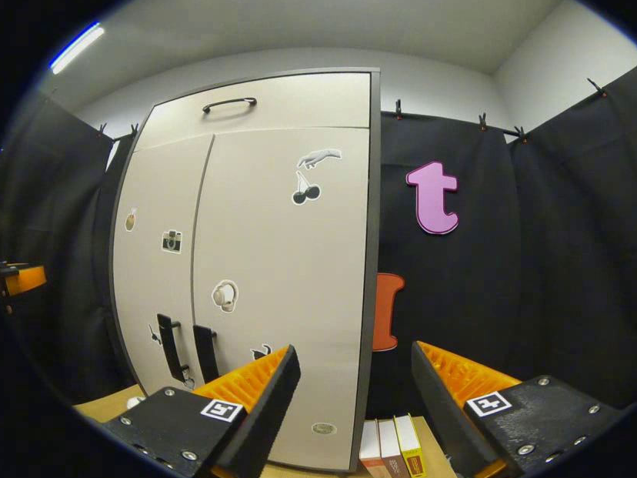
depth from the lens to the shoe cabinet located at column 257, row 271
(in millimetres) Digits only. 325
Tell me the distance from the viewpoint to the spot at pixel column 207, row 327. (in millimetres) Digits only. 323
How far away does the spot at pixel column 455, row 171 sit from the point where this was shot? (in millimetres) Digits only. 757
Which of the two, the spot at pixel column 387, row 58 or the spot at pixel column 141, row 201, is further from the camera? spot at pixel column 387, row 58
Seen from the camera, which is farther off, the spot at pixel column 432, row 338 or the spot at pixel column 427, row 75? spot at pixel column 427, row 75
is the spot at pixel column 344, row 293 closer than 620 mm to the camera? yes
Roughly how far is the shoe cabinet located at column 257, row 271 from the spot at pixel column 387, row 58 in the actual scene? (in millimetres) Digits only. 2083
